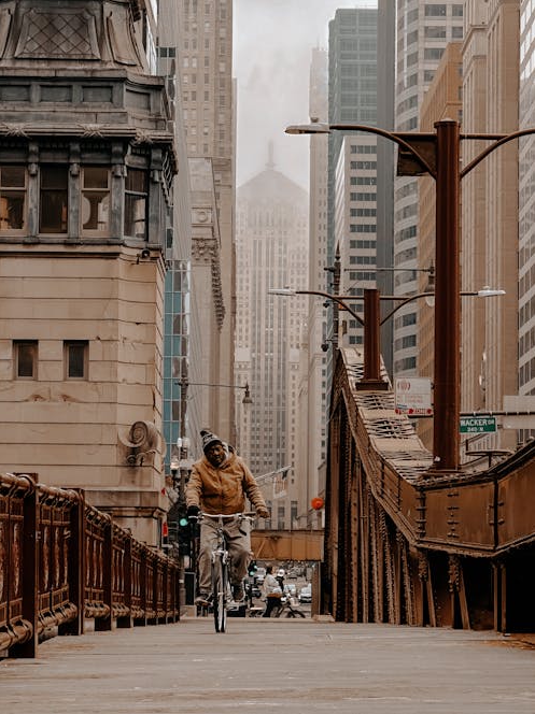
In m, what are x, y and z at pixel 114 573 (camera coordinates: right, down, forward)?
(-1.81, 2.57, 18.98)

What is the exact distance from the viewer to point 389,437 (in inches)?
1115

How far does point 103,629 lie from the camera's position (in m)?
18.2

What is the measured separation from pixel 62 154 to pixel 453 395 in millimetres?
27157

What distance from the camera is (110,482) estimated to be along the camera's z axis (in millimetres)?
43122

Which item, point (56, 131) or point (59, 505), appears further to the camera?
point (56, 131)

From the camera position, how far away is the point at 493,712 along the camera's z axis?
21.5 ft

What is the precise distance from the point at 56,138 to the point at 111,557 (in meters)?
29.0

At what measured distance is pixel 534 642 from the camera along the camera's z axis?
12.5m

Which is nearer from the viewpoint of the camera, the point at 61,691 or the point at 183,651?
the point at 61,691

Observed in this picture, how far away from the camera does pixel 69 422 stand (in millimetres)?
43779

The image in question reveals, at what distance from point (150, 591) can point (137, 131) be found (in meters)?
21.2

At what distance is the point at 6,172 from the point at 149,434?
9.01 metres

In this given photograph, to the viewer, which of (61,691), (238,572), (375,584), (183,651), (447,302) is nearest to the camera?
(61,691)

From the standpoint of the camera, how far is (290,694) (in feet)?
24.8

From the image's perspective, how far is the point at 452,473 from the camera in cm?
2047

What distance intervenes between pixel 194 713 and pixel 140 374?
3783cm

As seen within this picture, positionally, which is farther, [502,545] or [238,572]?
[238,572]

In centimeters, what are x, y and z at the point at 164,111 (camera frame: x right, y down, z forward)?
(-301, -717, 4666)

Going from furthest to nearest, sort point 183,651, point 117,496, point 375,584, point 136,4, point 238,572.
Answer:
1. point 136,4
2. point 117,496
3. point 375,584
4. point 238,572
5. point 183,651

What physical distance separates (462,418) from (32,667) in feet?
66.2

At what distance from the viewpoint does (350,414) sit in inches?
1304

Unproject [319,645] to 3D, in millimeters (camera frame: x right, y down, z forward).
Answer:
(403, 2254, 12484)
